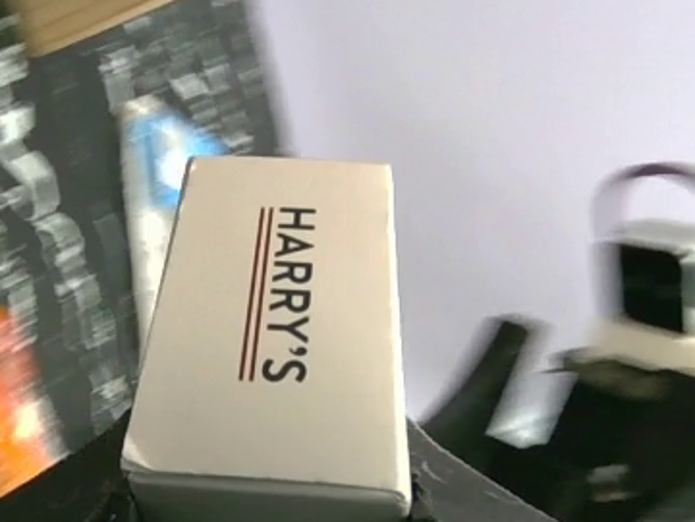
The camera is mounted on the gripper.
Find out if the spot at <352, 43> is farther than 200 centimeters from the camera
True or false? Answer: False
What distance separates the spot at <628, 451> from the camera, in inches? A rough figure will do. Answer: 12
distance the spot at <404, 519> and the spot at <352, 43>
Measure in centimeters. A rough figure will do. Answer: 76
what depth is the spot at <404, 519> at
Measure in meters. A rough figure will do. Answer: 0.08
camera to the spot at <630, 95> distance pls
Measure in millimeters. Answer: 734
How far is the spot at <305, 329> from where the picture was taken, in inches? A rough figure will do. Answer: 4
